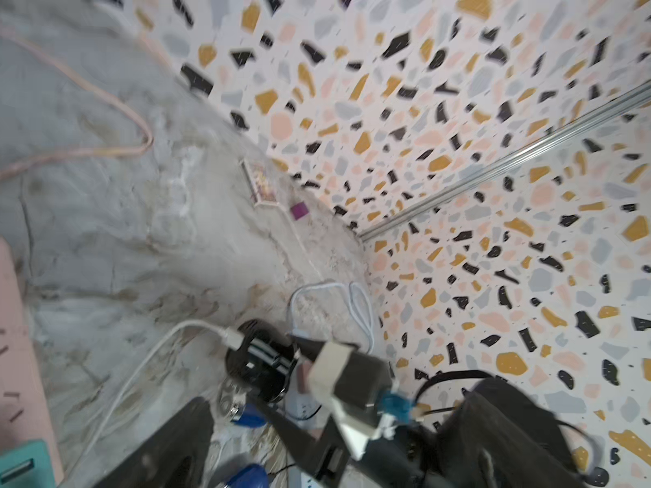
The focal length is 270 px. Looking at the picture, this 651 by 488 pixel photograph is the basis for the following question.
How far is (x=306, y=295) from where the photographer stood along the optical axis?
1.907 ft

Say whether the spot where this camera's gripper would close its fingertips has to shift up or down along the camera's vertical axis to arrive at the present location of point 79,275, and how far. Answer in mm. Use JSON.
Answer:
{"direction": "up", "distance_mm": 24}

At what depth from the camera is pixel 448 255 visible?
831 mm

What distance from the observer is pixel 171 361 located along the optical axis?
315mm

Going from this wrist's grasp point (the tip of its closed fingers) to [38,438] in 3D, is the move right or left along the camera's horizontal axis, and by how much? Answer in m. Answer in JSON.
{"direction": "left", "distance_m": 0.211}

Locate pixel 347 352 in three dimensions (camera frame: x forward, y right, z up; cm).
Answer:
(17.2, 1.4, -6.5)

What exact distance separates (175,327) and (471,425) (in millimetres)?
336

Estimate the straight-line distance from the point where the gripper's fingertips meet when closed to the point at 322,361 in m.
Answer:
0.08

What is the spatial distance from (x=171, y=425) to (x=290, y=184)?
0.67 m

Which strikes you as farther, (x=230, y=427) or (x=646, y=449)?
(x=646, y=449)

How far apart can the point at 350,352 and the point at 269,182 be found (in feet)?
1.71

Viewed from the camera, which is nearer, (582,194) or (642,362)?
(642,362)

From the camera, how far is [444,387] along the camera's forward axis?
72.0 cm

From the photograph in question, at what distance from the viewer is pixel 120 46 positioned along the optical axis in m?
0.45

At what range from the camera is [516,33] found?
54.4 cm

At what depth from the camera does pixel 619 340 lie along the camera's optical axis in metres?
0.56

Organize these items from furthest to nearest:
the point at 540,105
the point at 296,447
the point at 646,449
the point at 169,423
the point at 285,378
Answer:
1. the point at 540,105
2. the point at 646,449
3. the point at 285,378
4. the point at 296,447
5. the point at 169,423

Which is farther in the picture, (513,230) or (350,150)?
(513,230)

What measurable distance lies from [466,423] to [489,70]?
723mm

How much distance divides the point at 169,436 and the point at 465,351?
80.4 centimetres

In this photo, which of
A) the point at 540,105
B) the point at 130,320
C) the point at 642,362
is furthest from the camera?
the point at 540,105

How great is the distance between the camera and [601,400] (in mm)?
545

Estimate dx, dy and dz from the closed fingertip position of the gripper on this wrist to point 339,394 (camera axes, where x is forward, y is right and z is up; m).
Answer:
(0.063, 0.004, -0.028)

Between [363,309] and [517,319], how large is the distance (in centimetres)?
39.8

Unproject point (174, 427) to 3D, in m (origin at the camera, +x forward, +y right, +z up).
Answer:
(0.078, -0.043, -0.049)

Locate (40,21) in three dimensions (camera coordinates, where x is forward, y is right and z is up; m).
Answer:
(0.357, -0.345, 0.254)

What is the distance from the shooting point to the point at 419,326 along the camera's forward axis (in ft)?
2.66
